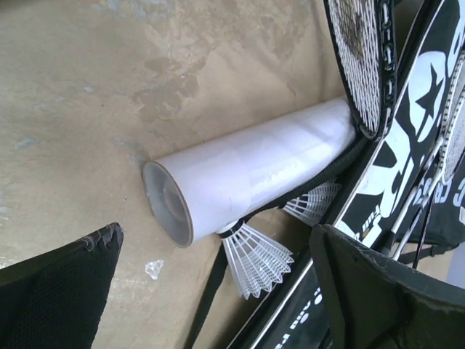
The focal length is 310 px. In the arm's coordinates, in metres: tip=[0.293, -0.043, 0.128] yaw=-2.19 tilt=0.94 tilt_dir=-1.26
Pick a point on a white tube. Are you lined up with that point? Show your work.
White tube: pixel (253, 175)
Going straight down, the gripper lands at: (132, 194)
Gap right in the image ≈ 0.066 m
Gap up in the image ≈ 0.016 m
Image right, in the arm's axes = (cos(yaw), sin(yaw)) = (cos(-2.19), sin(-2.19)) = (-0.580, -0.814)
Image up, in the arm's axes = (-sin(yaw), cos(yaw)) = (0.814, -0.580)
Move = gap right × image right + gap up × image up = 0.066 × (-0.580, -0.814) + 0.016 × (0.814, -0.580) = (-0.025, -0.063) m
New position = tip + move = (0.293, -0.043) + (-0.025, -0.063) = (0.268, -0.106) m
Distance to move = √((-0.025)² + (-0.063)²) = 0.068 m
Lined up (within 0.02 m)? 0.068 ≥ 0.02, so no
